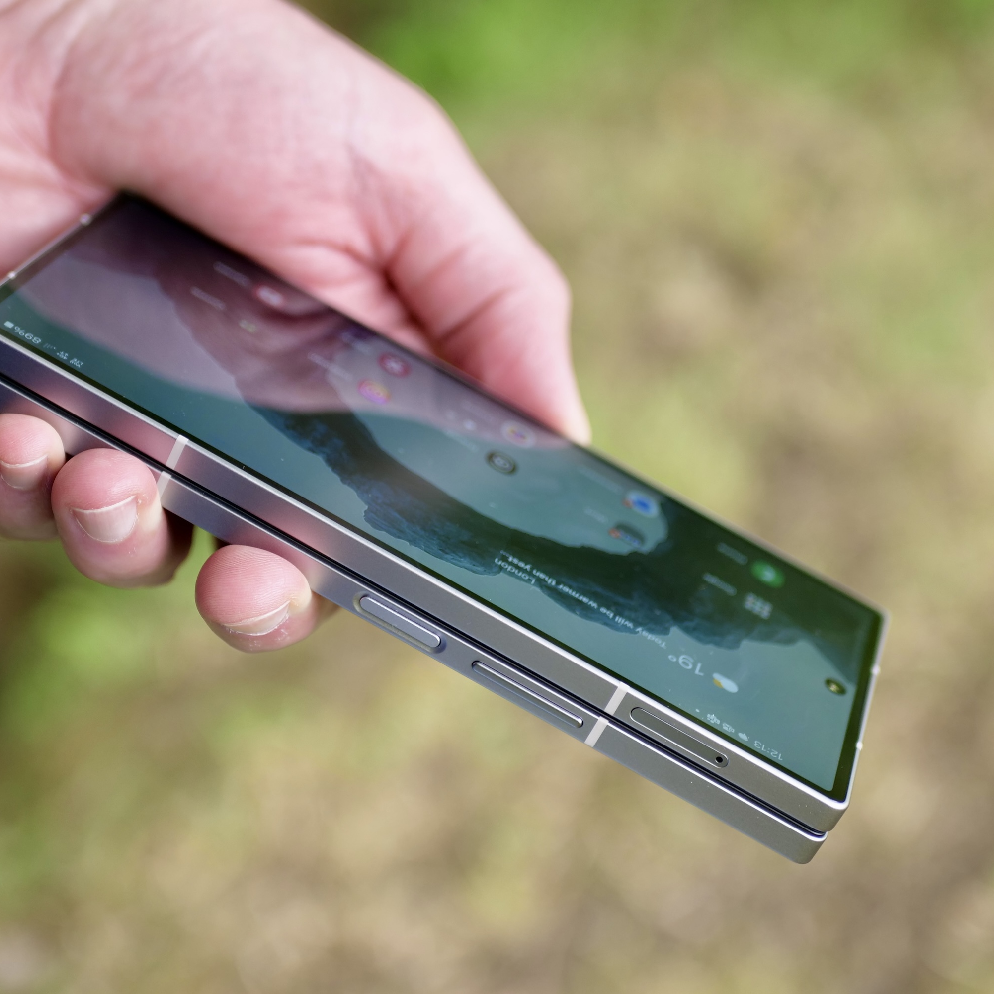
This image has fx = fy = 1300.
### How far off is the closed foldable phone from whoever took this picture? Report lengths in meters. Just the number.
0.181

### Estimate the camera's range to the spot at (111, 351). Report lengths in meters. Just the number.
0.179

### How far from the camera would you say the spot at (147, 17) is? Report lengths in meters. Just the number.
0.228

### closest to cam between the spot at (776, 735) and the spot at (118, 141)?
spot at (776, 735)

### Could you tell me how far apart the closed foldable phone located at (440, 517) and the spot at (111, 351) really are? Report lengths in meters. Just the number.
0.051

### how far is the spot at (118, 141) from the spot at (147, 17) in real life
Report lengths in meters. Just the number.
0.024

